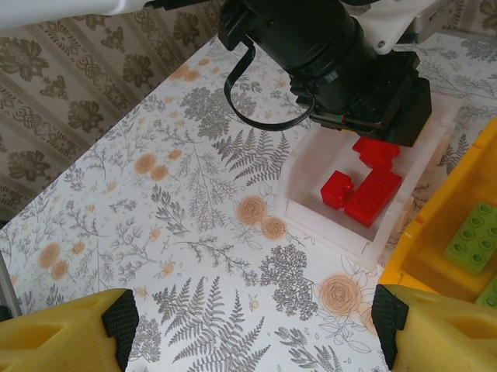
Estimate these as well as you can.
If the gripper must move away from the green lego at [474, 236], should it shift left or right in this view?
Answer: Left.
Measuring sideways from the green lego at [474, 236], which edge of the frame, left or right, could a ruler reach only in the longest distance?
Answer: Left.
